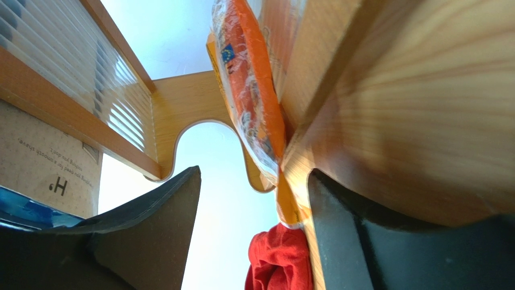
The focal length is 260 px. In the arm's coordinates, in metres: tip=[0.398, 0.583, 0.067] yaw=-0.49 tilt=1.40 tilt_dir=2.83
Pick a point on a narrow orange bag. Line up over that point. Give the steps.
Narrow orange bag: pixel (240, 59)
Where the gripper would land: (253, 173)
Error right in the image ≈ -0.062 m
Error up in the image ≈ 0.028 m
Image right, in the arm's axes = (cos(yaw), sin(yaw)) = (cos(-0.49), sin(-0.49)) = (0.882, -0.471)
Image up, in the arm's axes = (-sin(yaw), cos(yaw)) = (0.471, 0.882)
Move = error right · image right + error up · image up = -0.062 · (0.882, -0.471) + 0.028 · (0.471, 0.882) = (-0.041, 0.054) m
New position = tip + move = (0.398, 0.583) + (-0.041, 0.054) = (0.357, 0.637) m
Length of the move = √((-0.041)² + 0.054²) = 0.068 m
Already lined up (within 0.02 m)? 0.068 ≥ 0.02, so no
